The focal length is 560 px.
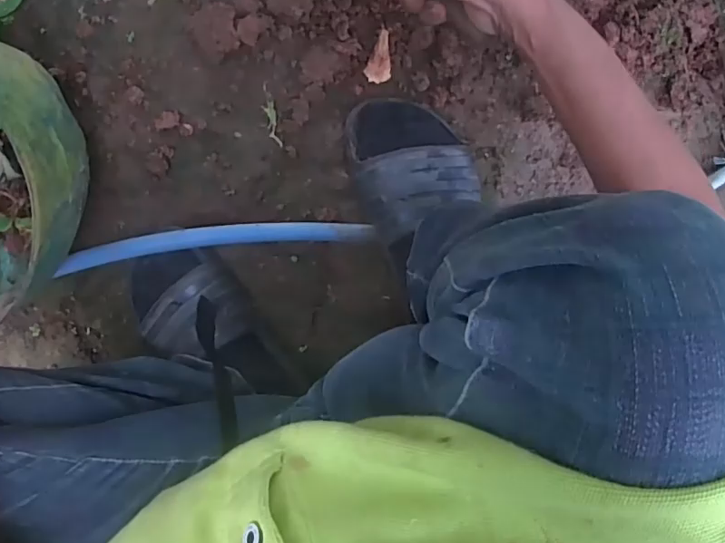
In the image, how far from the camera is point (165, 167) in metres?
0.459

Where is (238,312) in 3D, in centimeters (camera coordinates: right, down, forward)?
(-11.0, 3.6, 48.8)

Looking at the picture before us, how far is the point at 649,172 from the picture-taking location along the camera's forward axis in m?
0.294

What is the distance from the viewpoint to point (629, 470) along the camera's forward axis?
0.117m

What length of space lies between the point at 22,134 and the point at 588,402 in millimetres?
337

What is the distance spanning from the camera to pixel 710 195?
292 millimetres

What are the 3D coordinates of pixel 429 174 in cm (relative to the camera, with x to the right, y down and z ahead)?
(5.7, -8.1, 46.1)

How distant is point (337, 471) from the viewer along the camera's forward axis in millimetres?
192

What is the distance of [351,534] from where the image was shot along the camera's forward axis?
0.168 metres

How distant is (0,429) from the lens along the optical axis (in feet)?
0.940

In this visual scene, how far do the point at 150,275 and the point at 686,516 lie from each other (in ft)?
1.528

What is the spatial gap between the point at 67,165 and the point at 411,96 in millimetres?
291

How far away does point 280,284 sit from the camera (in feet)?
1.753

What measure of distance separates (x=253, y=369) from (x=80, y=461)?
211mm

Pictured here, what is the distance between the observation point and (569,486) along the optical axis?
0.126 meters

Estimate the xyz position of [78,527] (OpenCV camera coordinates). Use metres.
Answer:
(-0.176, 0.165, 0.294)
